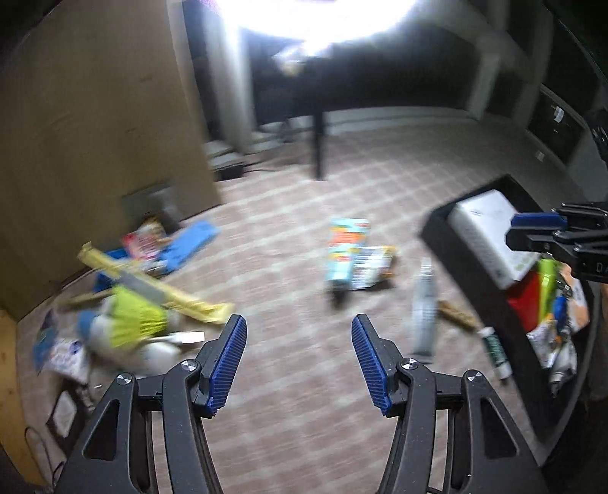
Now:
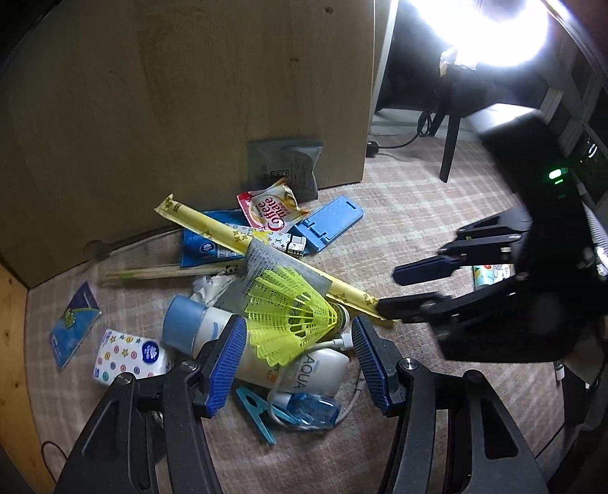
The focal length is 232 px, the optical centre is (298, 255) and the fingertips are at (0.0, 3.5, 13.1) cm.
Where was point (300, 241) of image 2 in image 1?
[161, 264]
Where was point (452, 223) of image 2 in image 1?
[313, 221]
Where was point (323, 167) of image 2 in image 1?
[182, 201]
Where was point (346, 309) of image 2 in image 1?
[178, 313]
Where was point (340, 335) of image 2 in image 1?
[174, 332]
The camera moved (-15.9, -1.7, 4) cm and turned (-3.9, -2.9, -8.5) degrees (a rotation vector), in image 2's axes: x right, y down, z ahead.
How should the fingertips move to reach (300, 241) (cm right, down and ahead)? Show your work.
In image 1: (161, 264)
Lens distortion: too large to triangulate
Depth ≈ 21.9 cm
Right of the camera = (x - centre x) · depth / focal length = (300 - 298) · 21.9 / 232 = 0.2 cm
Down from the camera = (y - centre y) · depth / focal length = (241 - 255) · 21.9 / 232 = -1.3 cm
From the fingertips = (right, down, depth) - fingertips = (0.2, -1.3, 21.9) - (0.0, 3.5, 13.1) = (0.2, -4.8, 8.8) cm
Between the fingers? no
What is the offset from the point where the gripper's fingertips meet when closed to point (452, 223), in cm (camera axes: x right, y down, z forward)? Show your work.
In image 1: (313, 221)
Lens distortion: too large to triangulate
Depth ≈ 25.3 cm
Right of the camera ≈ 20.1 cm
Down from the camera ≈ -4.1 cm
From the fingertips = (right, down, depth) - fingertips = (20.1, -4.1, 25.3) - (0.0, 3.5, 13.1) = (20.1, -7.6, 12.2) cm
Between the fingers? no
